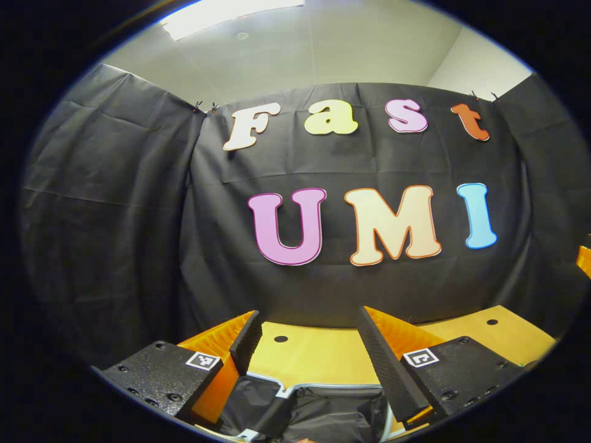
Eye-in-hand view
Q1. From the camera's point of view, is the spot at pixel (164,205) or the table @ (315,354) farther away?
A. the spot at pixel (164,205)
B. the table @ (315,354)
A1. A. the spot at pixel (164,205)

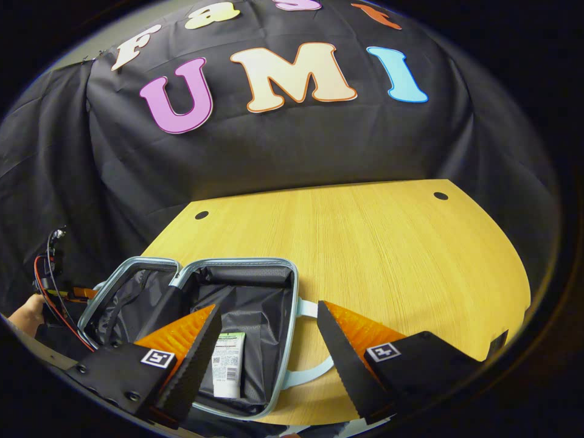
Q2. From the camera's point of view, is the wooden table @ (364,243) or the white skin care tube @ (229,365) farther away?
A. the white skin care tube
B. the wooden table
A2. B. the wooden table

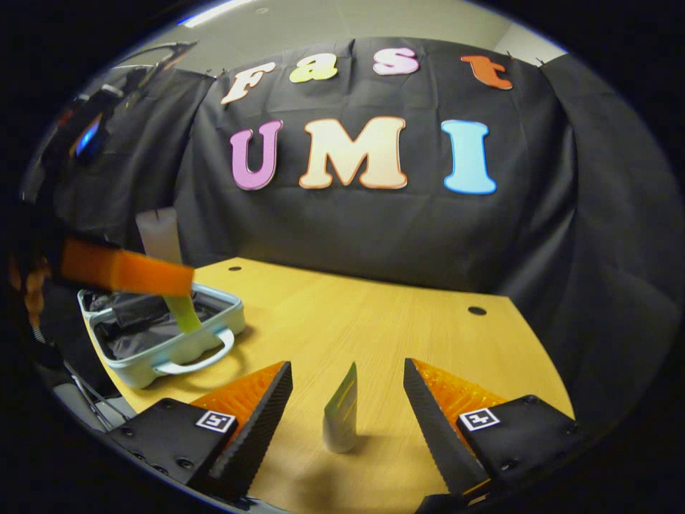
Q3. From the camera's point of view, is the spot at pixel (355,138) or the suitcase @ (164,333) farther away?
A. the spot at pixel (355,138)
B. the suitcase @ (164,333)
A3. A. the spot at pixel (355,138)

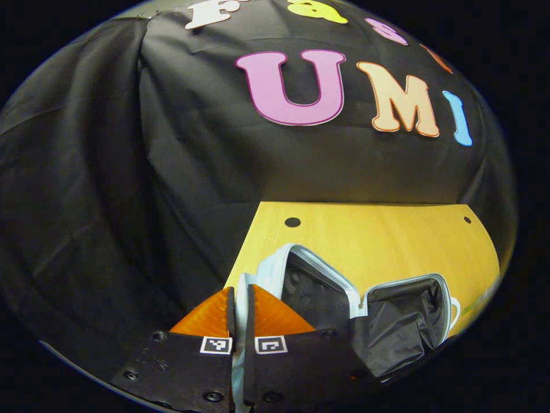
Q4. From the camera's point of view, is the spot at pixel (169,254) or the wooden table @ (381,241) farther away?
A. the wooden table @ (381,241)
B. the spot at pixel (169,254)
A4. B. the spot at pixel (169,254)

